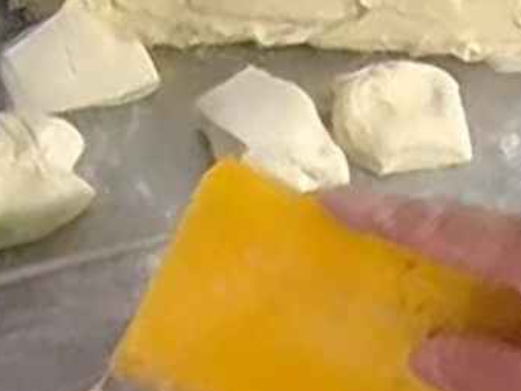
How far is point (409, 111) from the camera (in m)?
0.712
